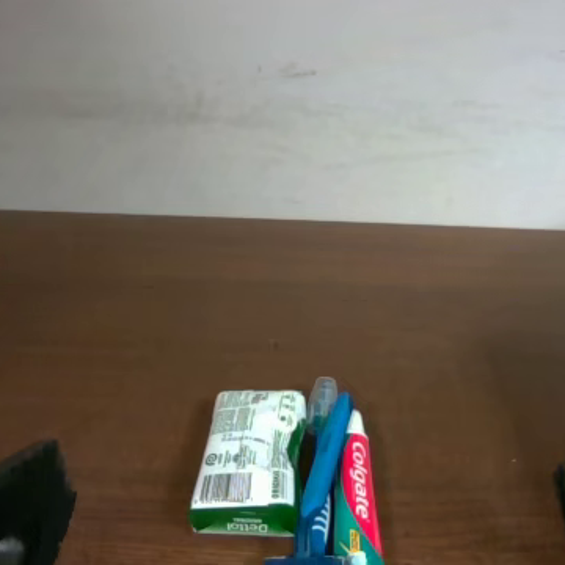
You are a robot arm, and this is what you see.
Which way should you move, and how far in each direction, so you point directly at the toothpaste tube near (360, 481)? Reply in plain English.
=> 0.8 inches right and 5.6 inches down.
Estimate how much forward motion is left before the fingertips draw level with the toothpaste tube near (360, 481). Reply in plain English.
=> Roughly 5.0 inches ahead of the tips.
